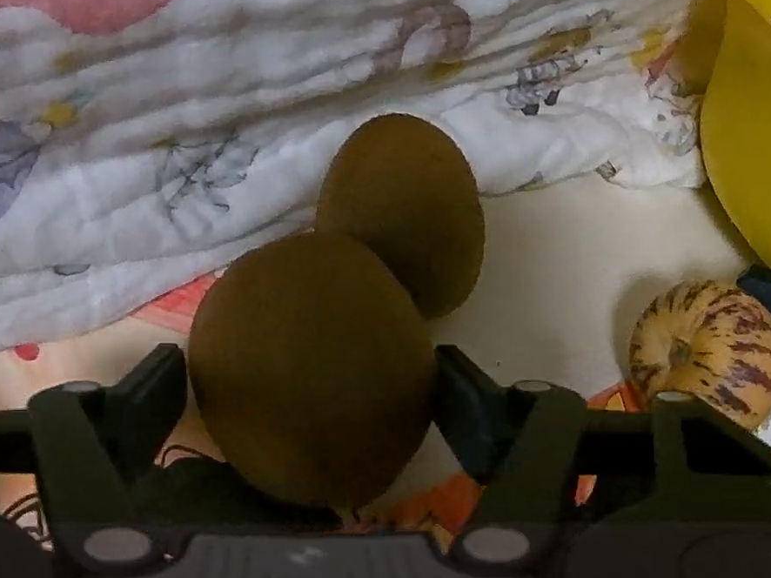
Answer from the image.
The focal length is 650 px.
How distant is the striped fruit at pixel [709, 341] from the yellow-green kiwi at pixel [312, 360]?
11.5 centimeters
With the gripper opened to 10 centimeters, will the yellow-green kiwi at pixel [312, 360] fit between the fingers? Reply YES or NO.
YES
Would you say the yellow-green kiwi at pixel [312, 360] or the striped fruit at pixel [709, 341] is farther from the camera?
the striped fruit
